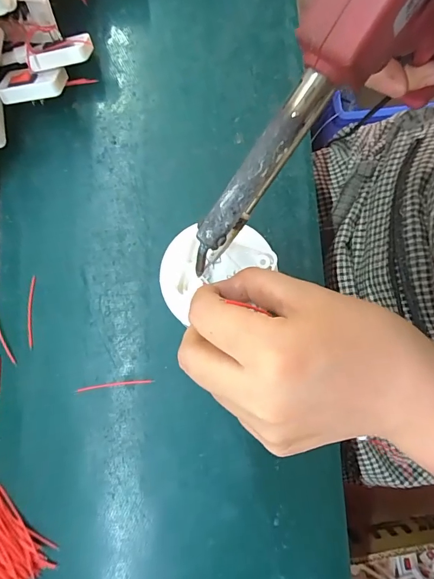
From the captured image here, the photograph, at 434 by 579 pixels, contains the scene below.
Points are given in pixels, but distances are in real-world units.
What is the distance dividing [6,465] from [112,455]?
7.4cm

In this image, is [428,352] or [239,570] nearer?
[428,352]

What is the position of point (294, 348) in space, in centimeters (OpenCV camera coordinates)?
(2.9, 2.2, 14.0)

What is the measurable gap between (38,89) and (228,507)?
1.082 feet

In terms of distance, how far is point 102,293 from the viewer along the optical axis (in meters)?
0.283

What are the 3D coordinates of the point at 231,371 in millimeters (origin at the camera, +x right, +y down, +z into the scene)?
(6, 33, 152)

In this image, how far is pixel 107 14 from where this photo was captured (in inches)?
12.51

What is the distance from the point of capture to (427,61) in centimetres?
19.2

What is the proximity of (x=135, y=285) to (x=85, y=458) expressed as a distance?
0.414 feet

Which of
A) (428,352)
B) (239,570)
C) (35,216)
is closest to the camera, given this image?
(428,352)

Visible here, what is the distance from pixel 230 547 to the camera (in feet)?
0.811

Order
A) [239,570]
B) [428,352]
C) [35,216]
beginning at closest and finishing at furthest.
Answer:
[428,352] → [239,570] → [35,216]

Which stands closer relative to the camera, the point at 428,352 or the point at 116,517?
the point at 428,352

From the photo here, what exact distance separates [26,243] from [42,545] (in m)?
0.210

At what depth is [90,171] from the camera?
0.991 feet

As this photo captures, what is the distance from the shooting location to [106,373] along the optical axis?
27.2 centimetres

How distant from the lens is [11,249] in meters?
0.288

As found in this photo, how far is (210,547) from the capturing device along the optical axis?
24.8 centimetres

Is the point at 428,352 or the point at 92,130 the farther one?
the point at 92,130

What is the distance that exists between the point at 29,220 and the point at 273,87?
221mm

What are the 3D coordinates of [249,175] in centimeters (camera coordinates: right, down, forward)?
(1.4, -4.8, 16.1)

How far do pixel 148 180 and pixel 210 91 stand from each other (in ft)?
0.295

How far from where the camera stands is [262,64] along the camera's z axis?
0.312 metres
